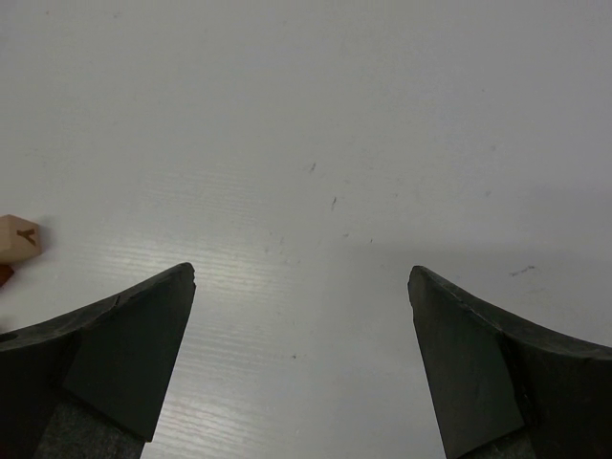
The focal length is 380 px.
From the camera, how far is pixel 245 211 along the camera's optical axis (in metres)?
0.31

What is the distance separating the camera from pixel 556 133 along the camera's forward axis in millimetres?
300

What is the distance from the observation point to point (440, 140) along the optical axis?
30.9cm

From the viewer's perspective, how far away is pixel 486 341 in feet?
0.27

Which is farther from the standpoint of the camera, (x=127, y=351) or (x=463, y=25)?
(x=463, y=25)

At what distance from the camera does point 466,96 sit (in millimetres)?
317

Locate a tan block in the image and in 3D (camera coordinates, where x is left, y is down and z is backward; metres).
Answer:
(17,239), at (0.240, 0.010, -0.301)

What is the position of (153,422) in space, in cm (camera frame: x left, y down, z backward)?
(4.9, 6.0, -11.4)

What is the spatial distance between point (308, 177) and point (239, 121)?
0.08 meters

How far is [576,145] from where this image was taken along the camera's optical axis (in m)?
0.29

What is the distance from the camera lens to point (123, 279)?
0.31 m

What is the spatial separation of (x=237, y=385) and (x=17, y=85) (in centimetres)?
37.0

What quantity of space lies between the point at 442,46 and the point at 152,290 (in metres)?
0.33

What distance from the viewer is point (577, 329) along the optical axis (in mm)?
259

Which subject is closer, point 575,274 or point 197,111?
point 575,274

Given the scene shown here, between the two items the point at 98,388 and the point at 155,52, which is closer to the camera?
the point at 98,388

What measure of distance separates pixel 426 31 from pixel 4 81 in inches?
16.56

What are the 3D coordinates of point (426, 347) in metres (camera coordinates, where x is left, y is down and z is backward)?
(-0.038, 0.041, -0.126)
